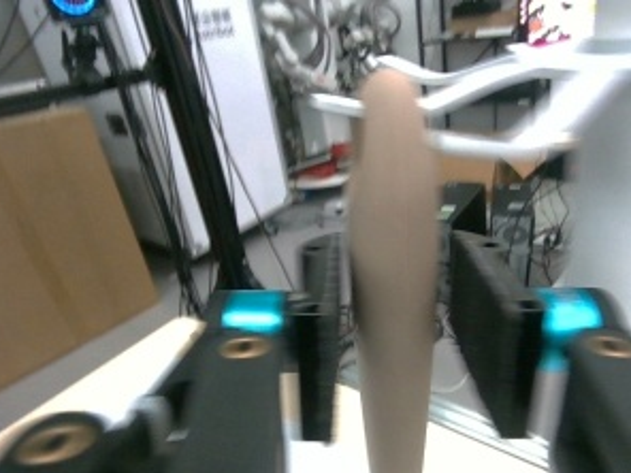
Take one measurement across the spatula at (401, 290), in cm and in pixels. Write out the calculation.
Actual span ≈ 1.7 cm
Endpoints: (354, 290), (435, 290)
Apparent span = 435 - 354 = 81 px
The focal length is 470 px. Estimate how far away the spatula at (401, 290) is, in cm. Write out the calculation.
Depth = focal length × actual span / apparent span = 470 × 1.7 / 81 = 9.9 cm
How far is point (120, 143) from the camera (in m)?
2.167
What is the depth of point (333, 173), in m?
3.004
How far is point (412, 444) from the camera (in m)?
0.125
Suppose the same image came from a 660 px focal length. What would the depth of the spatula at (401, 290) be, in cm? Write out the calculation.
Depth = focal length × actual span / apparent span = 660 × 1.7 / 81 = 13.9 cm
